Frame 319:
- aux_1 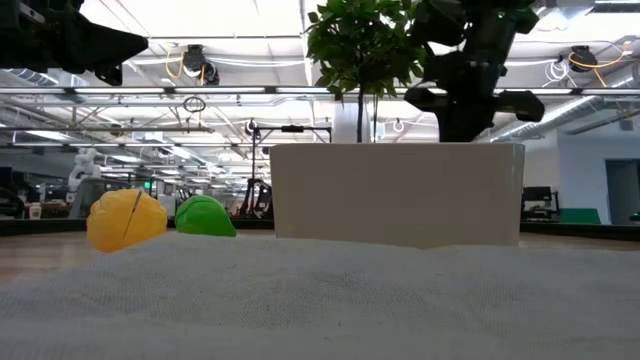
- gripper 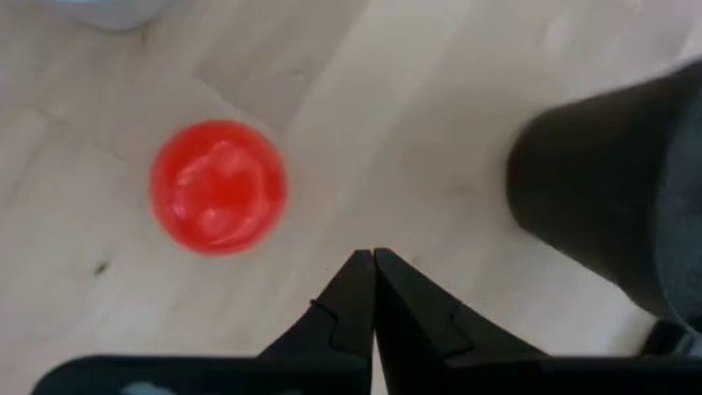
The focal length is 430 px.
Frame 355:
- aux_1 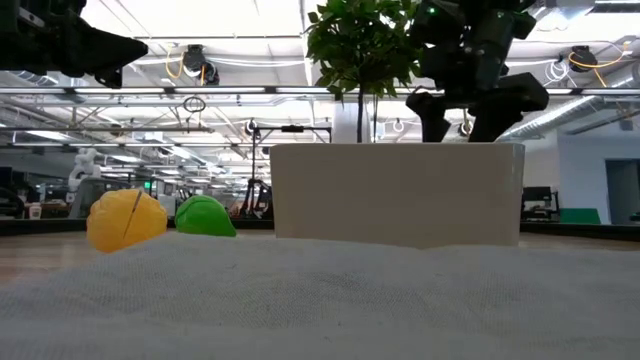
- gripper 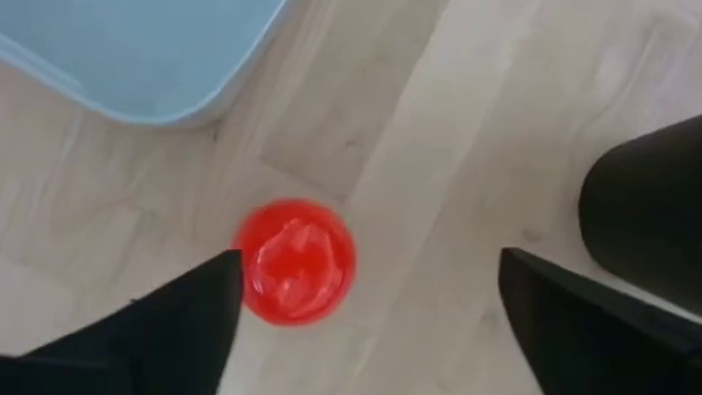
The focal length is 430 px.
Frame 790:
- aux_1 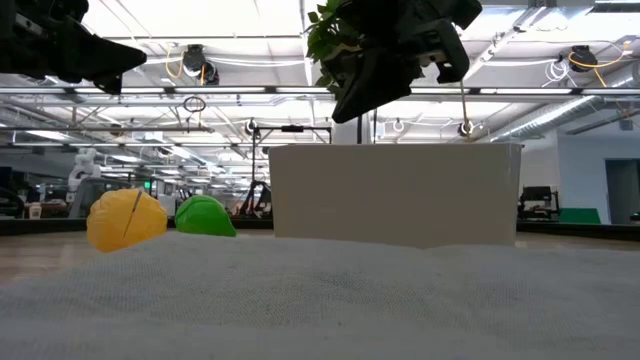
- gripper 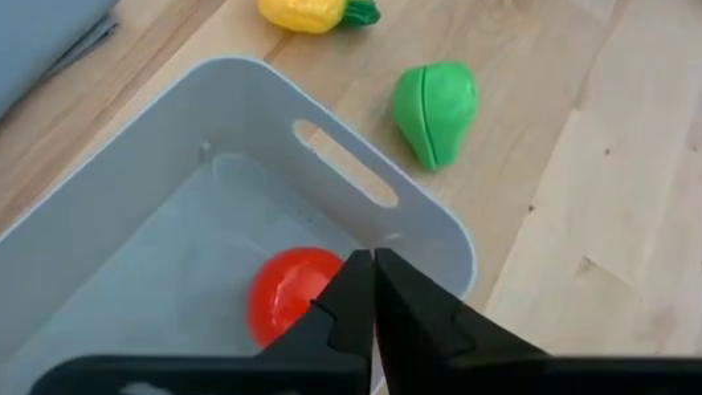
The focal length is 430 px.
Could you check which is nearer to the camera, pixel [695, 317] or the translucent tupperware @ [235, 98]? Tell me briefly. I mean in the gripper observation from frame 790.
The translucent tupperware @ [235, 98] is the nearer one.
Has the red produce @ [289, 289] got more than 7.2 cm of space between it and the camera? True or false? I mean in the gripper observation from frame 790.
true
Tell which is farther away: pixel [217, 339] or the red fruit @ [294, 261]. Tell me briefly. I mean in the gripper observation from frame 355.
The red fruit @ [294, 261] is deeper.
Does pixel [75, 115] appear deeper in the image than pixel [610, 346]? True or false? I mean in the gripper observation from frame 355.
true
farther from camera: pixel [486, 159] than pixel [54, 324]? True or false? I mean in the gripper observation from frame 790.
true
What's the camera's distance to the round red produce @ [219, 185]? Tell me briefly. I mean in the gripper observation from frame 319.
The camera is 15.3 cm from the round red produce @ [219, 185].
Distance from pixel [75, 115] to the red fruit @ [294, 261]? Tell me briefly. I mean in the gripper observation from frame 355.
11.6 cm or so.
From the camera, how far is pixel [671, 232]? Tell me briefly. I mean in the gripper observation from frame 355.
The depth is 18.0 cm.
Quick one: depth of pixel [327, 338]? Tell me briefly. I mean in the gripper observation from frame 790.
It's 6.2 cm away.
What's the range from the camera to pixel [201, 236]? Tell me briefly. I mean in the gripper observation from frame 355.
Depth: 19.1 cm.
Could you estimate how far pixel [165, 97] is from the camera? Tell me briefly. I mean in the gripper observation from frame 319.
That's 17.3 cm.
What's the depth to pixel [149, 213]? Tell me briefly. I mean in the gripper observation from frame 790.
About 20.4 cm.
